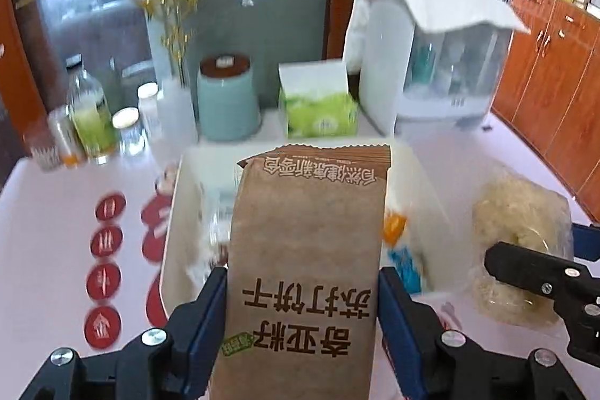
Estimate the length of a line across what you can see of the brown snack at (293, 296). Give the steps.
Real size ≈ 5.2 cm
Endpoints: (227, 292), (376, 303)
Apparent size = √((376 − 227)² + (303 − 292)²) = 149 px
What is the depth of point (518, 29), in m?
0.43
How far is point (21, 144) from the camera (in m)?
0.50
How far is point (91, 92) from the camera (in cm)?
45.8
